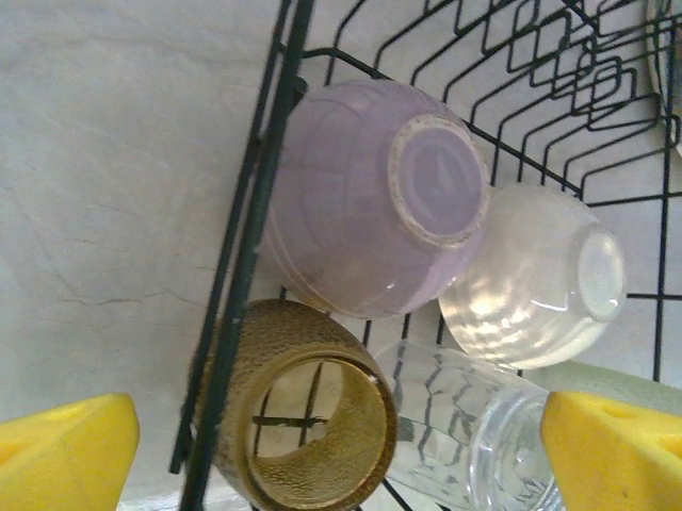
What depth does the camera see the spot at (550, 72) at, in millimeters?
350 millimetres.
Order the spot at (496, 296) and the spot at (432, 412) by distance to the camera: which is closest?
The spot at (432, 412).
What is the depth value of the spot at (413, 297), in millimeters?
173 millimetres.
